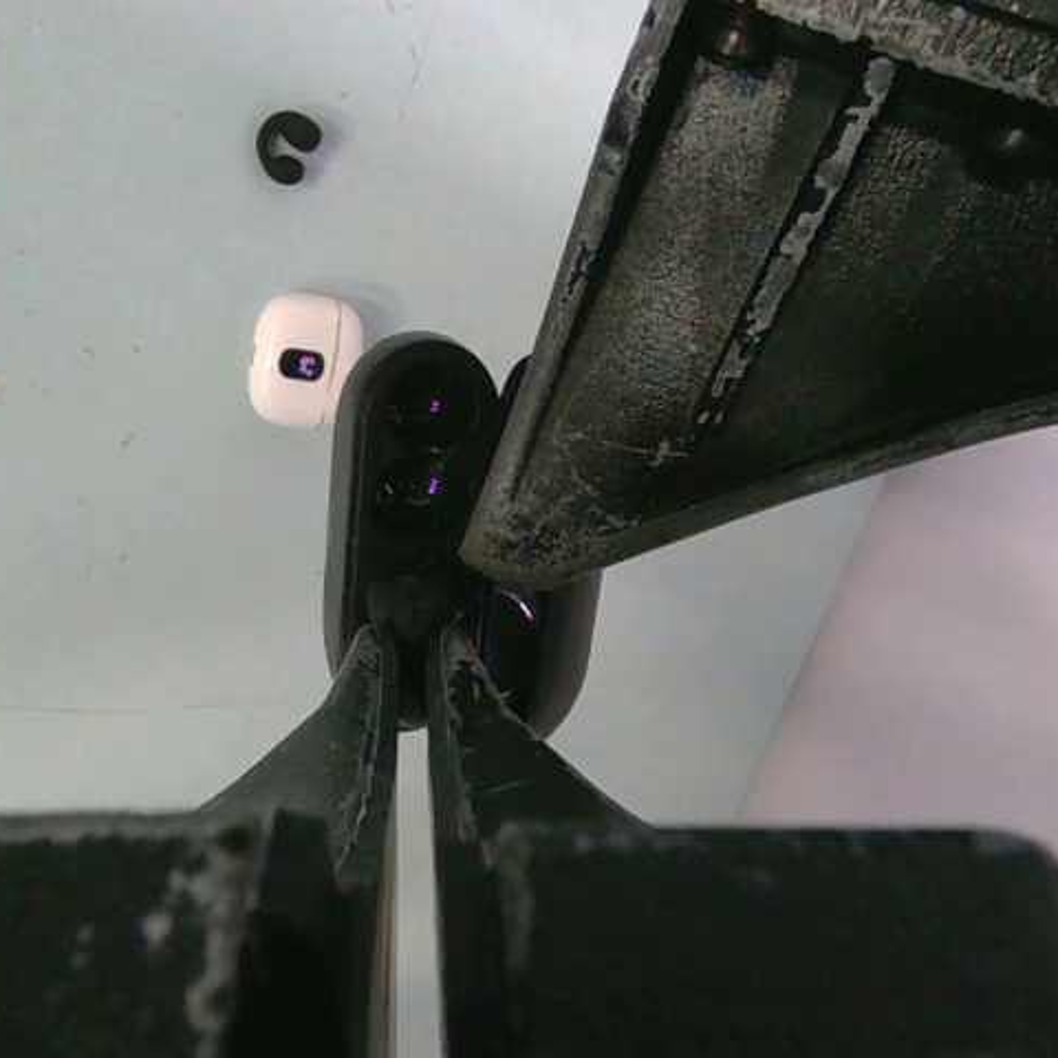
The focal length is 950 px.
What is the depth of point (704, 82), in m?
0.101
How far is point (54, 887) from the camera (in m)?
0.033
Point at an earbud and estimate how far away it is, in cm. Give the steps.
Position in the image: (285, 126)
Edge pixels: (270, 177), (300, 113)
Span in the image = sqrt((300 - 270)^2 + (177 - 113)^2) = 71 px
True span: about 2.7 cm
Distance from the camera = focal length * true span / span in the image = 950 * 2.7 / 71 = 36.1 cm
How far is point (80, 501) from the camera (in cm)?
37.8
